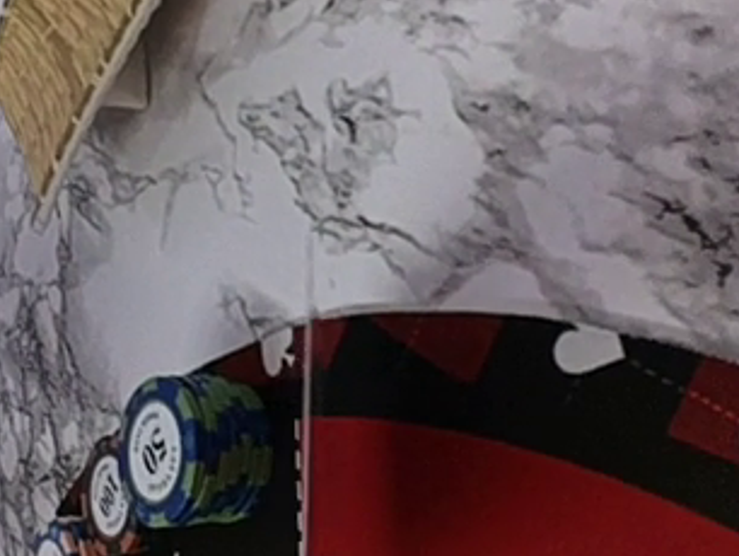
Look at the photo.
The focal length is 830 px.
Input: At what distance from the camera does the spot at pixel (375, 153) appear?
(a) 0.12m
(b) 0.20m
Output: (b)
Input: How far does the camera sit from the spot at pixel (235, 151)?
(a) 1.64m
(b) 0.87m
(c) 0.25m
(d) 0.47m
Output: (c)
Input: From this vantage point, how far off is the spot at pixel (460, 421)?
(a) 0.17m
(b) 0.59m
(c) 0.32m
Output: (a)
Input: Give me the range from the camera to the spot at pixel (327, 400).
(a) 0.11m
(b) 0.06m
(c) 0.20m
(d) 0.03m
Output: (c)
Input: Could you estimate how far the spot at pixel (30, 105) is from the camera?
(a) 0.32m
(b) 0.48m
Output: (a)
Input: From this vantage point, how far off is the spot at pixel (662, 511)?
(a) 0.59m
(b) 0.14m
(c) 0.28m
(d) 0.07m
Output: (b)
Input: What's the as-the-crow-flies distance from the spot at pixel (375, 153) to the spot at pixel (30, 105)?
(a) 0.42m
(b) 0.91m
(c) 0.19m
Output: (c)
